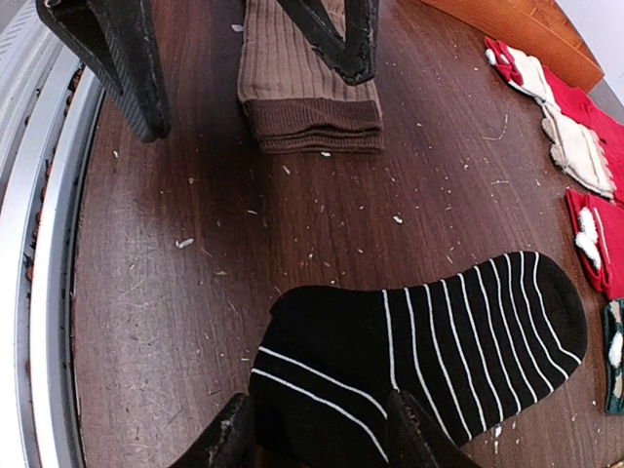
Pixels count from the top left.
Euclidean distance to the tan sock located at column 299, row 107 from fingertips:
14.2 centimeters
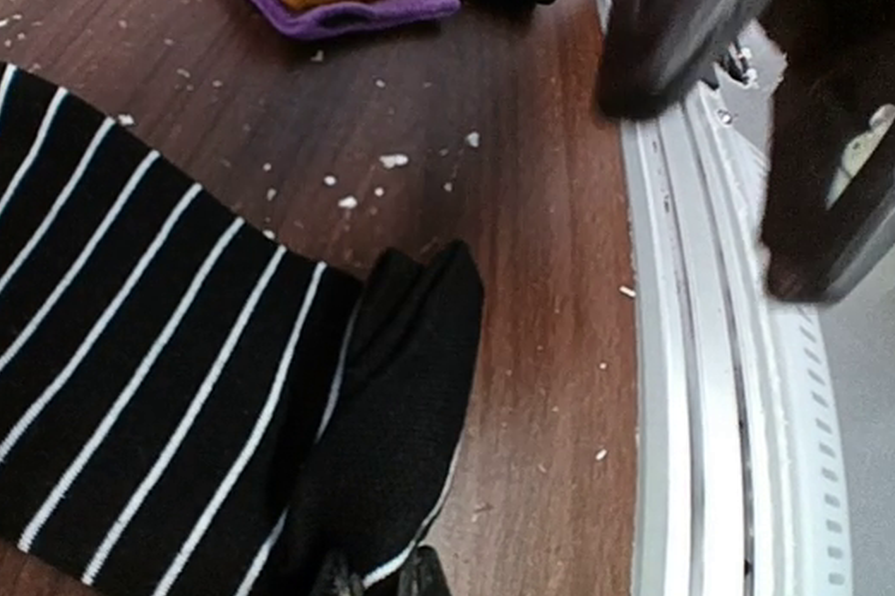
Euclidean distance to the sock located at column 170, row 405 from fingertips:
4.7 centimeters
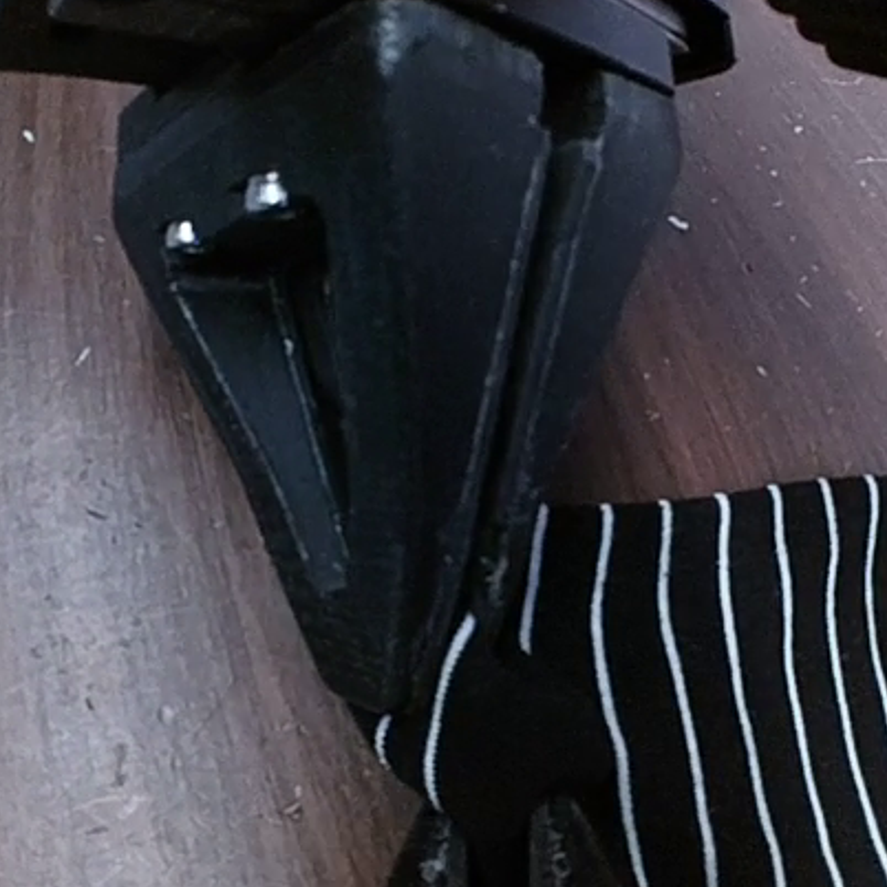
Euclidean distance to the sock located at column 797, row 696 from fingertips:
5.5 centimeters
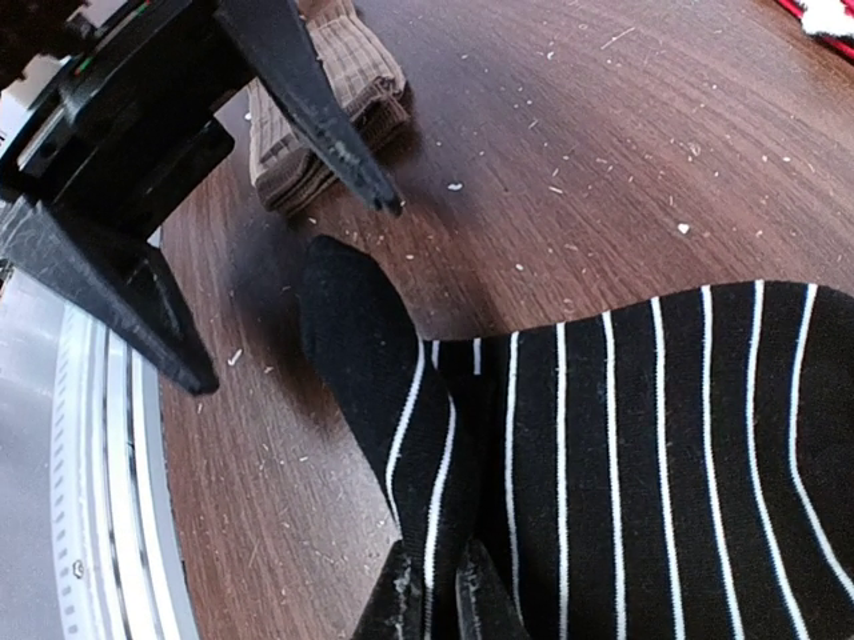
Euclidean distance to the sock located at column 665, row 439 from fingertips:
5.5 centimeters
